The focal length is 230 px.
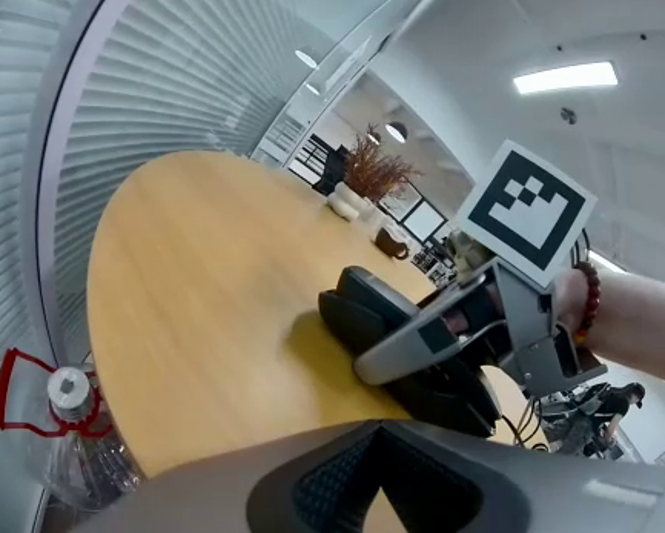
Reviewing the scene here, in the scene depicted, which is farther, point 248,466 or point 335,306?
point 335,306

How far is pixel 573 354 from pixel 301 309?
0.779 feet

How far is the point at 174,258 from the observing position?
0.184 m

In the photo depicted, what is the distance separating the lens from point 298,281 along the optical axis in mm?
271

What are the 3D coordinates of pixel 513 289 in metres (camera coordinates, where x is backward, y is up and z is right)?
(-0.102, -0.009, 0.098)

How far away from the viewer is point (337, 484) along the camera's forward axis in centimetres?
6.1

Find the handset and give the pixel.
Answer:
(380, 289)

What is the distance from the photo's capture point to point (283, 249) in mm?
316

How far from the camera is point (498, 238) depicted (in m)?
0.105

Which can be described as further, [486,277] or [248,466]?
[486,277]

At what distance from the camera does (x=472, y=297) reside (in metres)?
0.120

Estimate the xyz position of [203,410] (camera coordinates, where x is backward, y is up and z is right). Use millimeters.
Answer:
(-106, -73, -73)

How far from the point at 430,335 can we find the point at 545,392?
100mm

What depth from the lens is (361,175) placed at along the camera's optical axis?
25.22 inches

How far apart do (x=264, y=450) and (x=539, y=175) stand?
187 millimetres

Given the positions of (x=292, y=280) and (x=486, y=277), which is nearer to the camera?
(x=486, y=277)

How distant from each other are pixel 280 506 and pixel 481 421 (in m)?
0.163

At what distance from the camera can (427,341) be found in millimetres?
127
